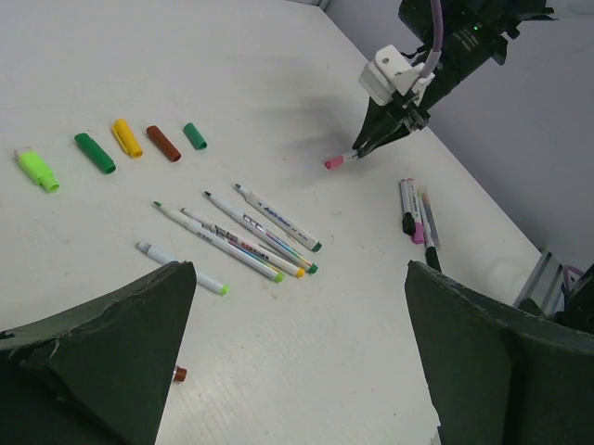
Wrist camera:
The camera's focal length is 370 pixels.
Operator: Could you say whether the dark green cap at (89, 147) or the pen at (178, 217) is closer to the end effector tips?
Robot: That's the pen.
Operator: Identify whether the brown cap at (153, 133) is left or right of the gripper in the image.
Robot: Left, no doubt.
Operator: How far ahead of the fingertips is the brown cap at (153, 133), measured along the gripper's pointing direction? Round it.
Robot: About 22 centimetres, forward only.
